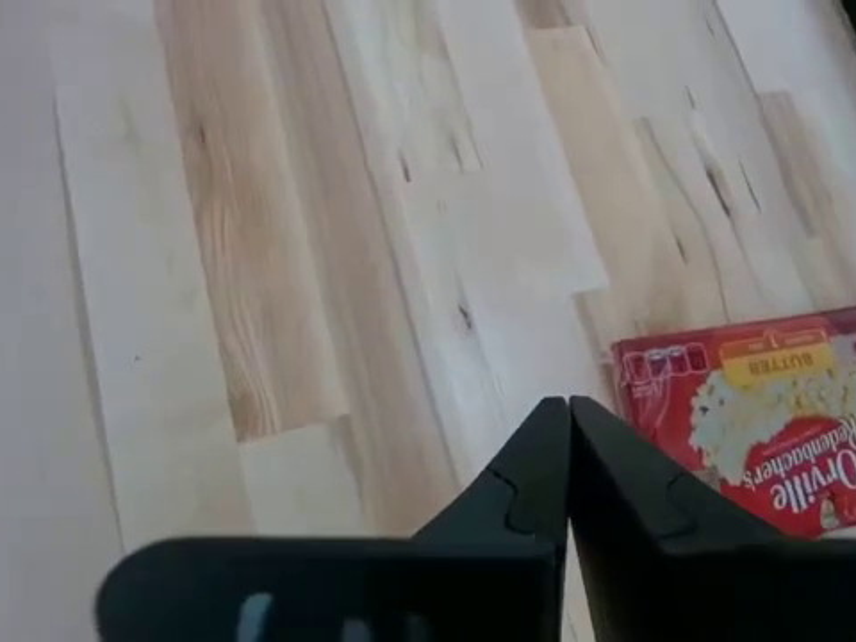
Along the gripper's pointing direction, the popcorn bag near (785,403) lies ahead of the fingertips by 14.8 cm.
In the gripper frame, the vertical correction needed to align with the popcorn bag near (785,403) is 7.7 cm down.
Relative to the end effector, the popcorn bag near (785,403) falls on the right.
